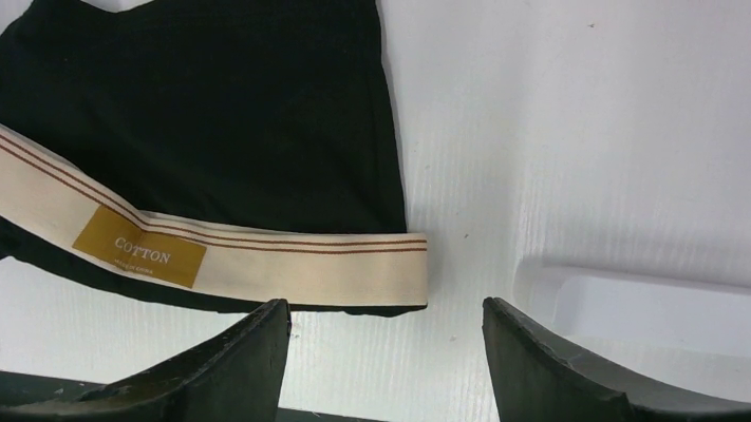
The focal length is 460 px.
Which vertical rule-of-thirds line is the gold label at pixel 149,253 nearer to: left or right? left
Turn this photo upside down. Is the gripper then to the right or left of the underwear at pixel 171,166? left
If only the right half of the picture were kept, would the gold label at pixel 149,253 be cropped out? yes
